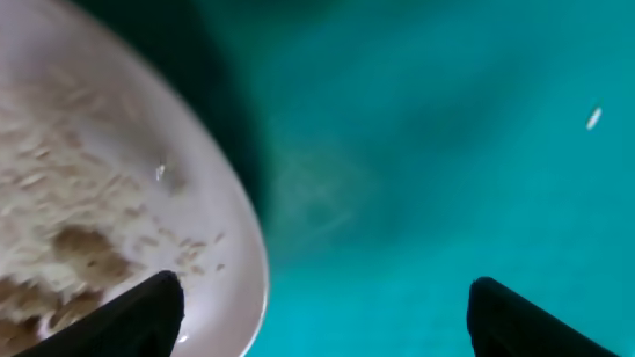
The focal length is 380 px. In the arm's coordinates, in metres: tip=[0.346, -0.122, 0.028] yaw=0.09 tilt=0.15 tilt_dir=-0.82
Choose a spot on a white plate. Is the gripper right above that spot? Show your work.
White plate: pixel (41, 41)
Spot straight below the gripper: (314, 204)
Gap right in the picture ~ -0.061 m
Gap up in the picture ~ 0.057 m
Picture right, in the arm's axes = (cos(yaw), sin(yaw)) = (cos(0.09), sin(0.09)) = (0.996, 0.090)
Picture up, in the arm's axes = (-sin(yaw), cos(yaw)) = (-0.090, 0.996)
Move = gap right * picture right + gap up * picture up = -0.061 * (0.996, 0.090) + 0.057 * (-0.090, 0.996) = (-0.066, 0.051) m
Target = tip + move = (0.346, -0.122) + (-0.066, 0.051) = (0.280, -0.071) m
Length of the move = sqrt((-0.066)**2 + 0.051**2) = 0.083 m
Lined up (within 0.02 m)? 0.083 >= 0.02, so no
